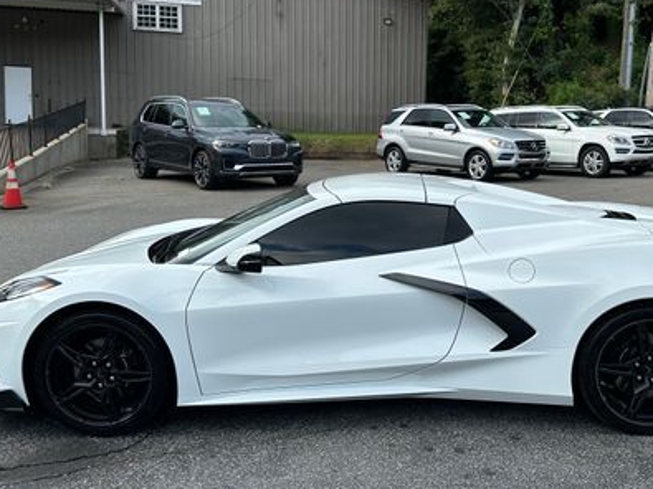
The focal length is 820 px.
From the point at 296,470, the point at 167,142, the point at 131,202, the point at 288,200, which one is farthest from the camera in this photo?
the point at 167,142

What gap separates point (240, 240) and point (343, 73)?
2478cm

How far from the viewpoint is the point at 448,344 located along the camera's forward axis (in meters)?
4.15

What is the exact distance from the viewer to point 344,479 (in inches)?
148

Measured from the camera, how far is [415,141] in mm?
18341

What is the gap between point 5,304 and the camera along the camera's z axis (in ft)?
14.3

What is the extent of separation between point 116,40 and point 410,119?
12.3 metres

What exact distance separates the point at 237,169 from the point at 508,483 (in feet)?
40.1

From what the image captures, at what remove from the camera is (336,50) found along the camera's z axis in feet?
92.4

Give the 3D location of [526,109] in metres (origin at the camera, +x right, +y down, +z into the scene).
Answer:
(4.89, -3.29, 19.62)

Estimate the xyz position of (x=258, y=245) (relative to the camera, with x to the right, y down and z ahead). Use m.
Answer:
(-0.34, 0.00, 4.25)

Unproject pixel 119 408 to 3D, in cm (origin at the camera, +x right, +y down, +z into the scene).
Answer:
(-104, 83, 432)

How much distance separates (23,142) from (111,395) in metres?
14.0

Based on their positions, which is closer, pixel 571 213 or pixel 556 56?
pixel 571 213

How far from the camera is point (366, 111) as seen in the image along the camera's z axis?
29.0 m

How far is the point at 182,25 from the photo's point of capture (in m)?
26.9

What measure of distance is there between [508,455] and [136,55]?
984 inches

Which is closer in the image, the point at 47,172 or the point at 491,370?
the point at 491,370

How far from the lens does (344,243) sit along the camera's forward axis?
169 inches

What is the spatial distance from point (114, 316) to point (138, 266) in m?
0.29

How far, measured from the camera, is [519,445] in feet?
13.3

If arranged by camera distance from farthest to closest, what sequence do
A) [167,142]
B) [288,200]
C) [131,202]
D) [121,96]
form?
[121,96] → [167,142] → [131,202] → [288,200]
